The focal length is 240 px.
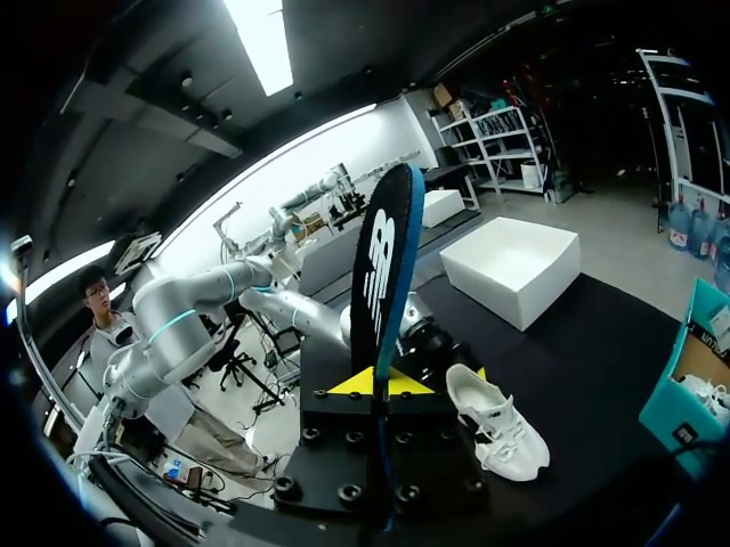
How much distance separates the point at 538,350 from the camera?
46.8 centimetres

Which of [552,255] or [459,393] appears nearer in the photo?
[459,393]

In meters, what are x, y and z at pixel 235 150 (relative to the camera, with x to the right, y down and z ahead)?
(-2.705, -2.391, 3.336)

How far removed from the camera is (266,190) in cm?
394.4

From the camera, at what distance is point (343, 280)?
1417 millimetres

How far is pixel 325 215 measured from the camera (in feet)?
13.873

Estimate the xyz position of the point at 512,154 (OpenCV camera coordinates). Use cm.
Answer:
(202.6, -196.1, 294.8)

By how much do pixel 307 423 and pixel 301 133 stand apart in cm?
494.0

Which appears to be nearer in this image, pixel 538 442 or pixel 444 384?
pixel 538 442

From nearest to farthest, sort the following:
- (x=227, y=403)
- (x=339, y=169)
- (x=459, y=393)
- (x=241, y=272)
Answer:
(x=459, y=393) < (x=241, y=272) < (x=339, y=169) < (x=227, y=403)

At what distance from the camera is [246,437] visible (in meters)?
1.608

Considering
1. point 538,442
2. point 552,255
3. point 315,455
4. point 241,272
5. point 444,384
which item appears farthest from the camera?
point 552,255

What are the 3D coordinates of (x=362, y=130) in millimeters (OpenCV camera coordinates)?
(-396, -2963, 4057)

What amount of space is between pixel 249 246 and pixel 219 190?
127.24 inches

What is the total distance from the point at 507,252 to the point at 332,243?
6.278ft

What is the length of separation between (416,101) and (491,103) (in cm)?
209.9

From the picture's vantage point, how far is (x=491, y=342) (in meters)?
0.571

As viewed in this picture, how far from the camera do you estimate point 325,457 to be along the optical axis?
0.058 m

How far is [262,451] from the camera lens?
1.416 metres

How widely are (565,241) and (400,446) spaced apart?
2.372 feet

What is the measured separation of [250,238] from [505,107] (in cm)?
480.8

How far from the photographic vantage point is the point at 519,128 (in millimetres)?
2386

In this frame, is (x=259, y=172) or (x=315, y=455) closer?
(x=315, y=455)
